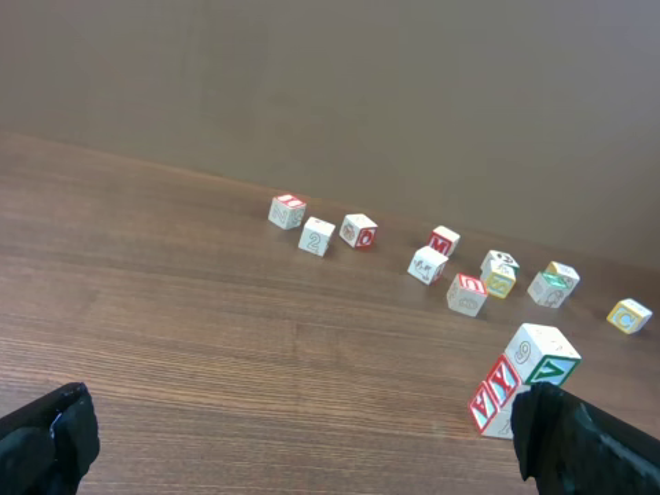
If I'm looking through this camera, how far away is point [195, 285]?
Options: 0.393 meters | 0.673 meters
0.393 meters
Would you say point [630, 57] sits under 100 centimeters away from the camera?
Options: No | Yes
Yes
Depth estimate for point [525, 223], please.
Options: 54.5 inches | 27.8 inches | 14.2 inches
27.8 inches
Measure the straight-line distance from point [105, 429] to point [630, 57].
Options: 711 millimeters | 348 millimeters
711 millimeters
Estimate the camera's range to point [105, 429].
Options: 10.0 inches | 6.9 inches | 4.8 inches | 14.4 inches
10.0 inches
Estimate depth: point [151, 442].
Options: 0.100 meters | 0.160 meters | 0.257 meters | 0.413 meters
0.257 meters
